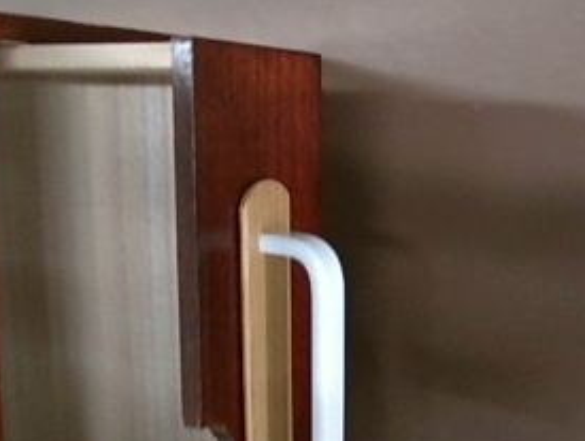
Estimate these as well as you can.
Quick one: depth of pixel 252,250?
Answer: 32.7 cm.
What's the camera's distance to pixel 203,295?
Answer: 31.2 cm.
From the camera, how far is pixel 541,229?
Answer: 41.7 cm.
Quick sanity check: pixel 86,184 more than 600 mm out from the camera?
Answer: No.
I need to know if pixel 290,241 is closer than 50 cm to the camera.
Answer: Yes.
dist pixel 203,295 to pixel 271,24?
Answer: 24.0 cm.
